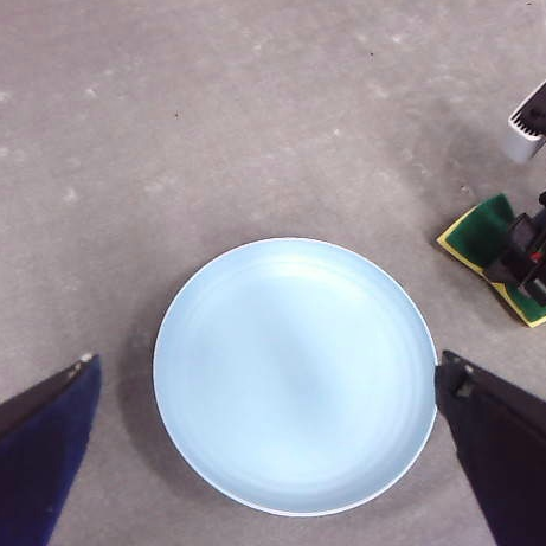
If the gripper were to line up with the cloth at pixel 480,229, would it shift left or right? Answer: right
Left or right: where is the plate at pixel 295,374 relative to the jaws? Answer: right
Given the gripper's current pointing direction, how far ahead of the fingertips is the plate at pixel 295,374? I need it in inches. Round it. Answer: 9
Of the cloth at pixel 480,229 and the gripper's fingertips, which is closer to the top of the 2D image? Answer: the cloth at pixel 480,229
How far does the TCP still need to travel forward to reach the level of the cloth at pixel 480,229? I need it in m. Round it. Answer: 0.30
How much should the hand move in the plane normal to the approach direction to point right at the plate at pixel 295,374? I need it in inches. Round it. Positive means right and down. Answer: (1, 6)
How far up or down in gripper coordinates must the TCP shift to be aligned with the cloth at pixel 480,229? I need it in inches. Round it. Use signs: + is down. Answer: 2
